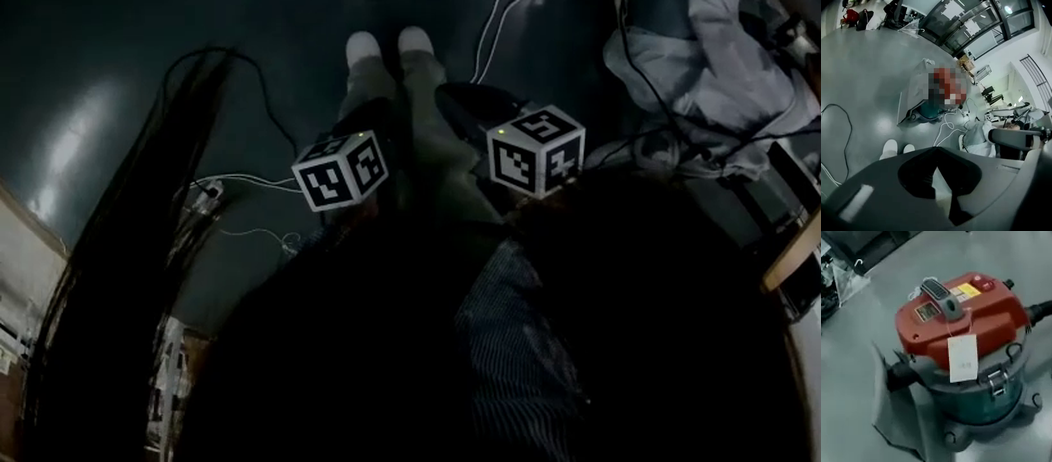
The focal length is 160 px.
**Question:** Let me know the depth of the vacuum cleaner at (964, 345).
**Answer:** The vacuum cleaner at (964, 345) sits about 314 millimetres away.

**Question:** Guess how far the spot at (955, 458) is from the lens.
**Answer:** Around 524 millimetres.

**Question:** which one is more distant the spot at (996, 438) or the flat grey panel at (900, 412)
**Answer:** The spot at (996, 438) sits farther back.

